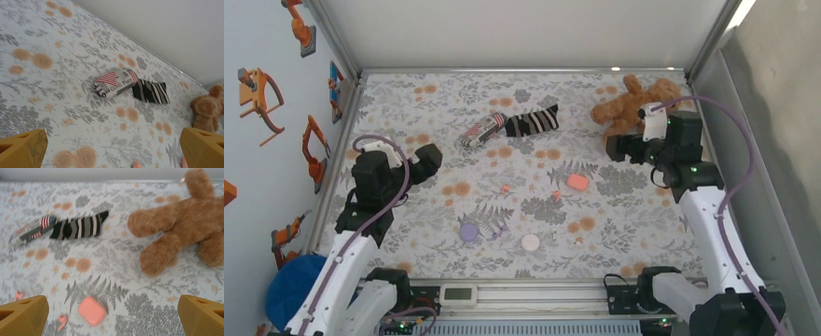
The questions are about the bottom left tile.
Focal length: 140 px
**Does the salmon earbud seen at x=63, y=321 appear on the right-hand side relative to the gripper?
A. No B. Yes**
A

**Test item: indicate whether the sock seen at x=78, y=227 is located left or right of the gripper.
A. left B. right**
A

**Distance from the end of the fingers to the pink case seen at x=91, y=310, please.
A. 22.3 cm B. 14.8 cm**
A

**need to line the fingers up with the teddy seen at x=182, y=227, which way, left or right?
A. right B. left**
A

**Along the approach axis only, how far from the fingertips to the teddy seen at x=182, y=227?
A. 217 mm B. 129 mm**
A

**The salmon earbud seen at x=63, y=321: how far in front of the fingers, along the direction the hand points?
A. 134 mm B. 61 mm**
A

